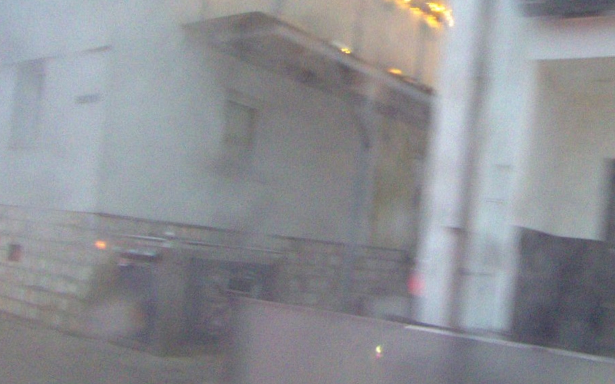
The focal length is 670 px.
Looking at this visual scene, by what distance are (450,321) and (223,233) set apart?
5198 mm

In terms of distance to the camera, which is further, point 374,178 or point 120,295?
point 374,178

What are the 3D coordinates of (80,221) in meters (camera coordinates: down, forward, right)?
(0.38, 8.85, -2.75)

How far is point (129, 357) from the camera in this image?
25.4 feet

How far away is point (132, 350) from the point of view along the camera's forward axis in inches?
325

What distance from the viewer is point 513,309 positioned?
496cm

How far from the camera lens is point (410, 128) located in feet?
42.4

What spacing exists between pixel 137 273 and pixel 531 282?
4.94 meters

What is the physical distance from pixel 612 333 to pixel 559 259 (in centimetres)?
78

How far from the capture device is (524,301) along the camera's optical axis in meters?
5.08

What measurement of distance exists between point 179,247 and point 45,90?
265cm

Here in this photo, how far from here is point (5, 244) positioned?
1014 cm

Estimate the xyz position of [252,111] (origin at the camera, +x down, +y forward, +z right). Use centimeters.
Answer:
(-116, 1067, -78)

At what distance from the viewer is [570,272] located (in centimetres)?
564

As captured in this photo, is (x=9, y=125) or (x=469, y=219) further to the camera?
(x=9, y=125)

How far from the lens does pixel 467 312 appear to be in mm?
5155

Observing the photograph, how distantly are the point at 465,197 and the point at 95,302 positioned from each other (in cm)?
521

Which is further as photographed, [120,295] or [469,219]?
[120,295]

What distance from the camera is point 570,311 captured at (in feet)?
18.3

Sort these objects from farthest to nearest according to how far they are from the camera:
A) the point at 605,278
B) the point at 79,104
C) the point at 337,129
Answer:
the point at 337,129 → the point at 79,104 → the point at 605,278

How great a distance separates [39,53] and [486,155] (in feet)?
22.9

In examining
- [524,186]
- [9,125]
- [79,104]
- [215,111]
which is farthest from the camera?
[9,125]

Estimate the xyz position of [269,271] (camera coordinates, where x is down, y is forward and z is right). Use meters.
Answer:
(1.02, 9.04, -0.48)
